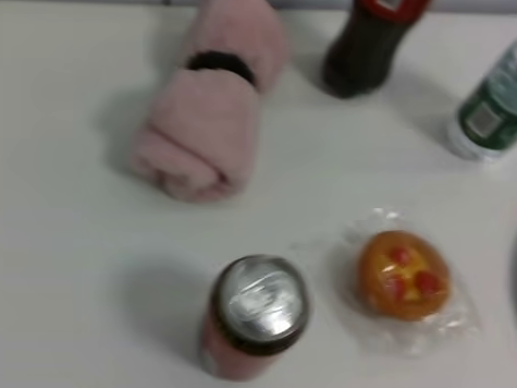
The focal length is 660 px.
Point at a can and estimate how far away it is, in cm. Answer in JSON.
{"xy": [257, 316], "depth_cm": 38.9}
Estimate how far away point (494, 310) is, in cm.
54.0
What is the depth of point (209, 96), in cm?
48.1
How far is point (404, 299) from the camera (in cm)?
49.7
